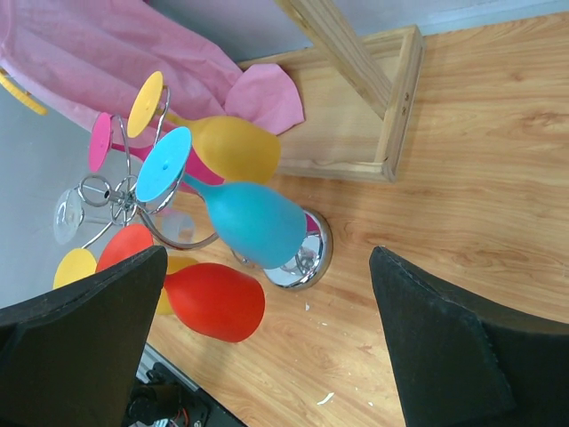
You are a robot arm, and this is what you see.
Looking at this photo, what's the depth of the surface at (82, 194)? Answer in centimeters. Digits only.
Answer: 33.6
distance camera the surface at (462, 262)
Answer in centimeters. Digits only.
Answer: 44.5
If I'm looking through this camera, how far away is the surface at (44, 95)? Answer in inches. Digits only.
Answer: 18.3
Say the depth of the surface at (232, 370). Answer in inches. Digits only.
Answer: 25.1
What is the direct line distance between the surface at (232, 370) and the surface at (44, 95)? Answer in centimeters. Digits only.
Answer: 53.5
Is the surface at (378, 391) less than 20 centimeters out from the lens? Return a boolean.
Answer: False
